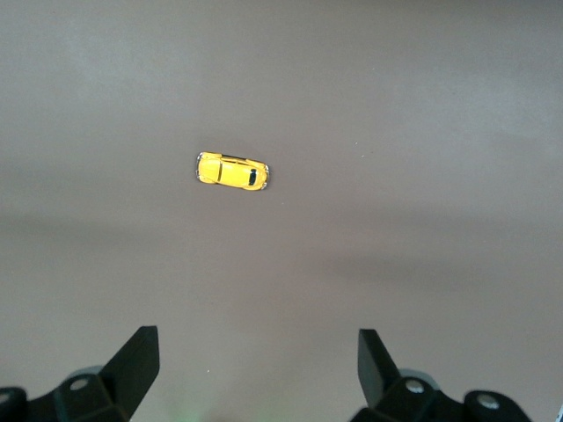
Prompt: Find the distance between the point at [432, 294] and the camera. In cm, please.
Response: 59.6 cm

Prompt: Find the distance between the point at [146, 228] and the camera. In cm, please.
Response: 56.0 cm

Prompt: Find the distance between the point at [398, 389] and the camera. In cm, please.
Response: 10.6 cm

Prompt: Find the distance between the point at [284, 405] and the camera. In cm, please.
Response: 65.5 cm

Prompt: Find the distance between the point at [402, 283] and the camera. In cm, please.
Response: 58.9 cm

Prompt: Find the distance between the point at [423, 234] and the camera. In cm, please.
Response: 56.7 cm

